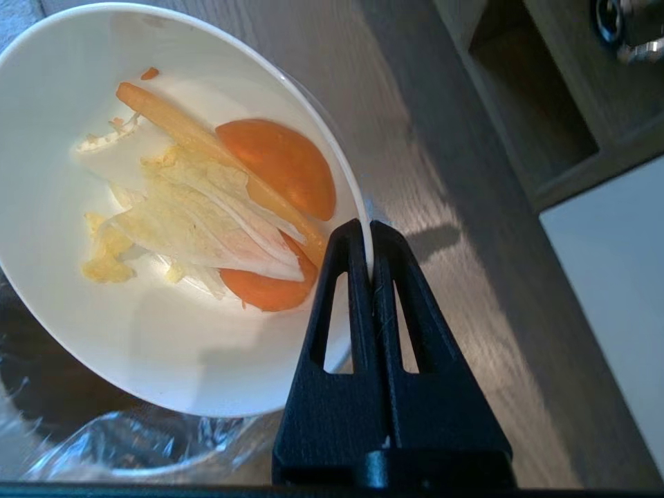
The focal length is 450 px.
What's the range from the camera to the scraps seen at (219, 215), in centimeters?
about 14.7 centimeters
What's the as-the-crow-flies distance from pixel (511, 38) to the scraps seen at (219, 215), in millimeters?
about 426 millimeters
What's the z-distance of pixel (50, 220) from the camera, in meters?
about 0.146 meters
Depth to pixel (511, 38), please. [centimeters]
about 45.0 centimeters
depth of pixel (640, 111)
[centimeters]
about 29.6 centimeters
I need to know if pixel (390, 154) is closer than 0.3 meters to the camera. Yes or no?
no
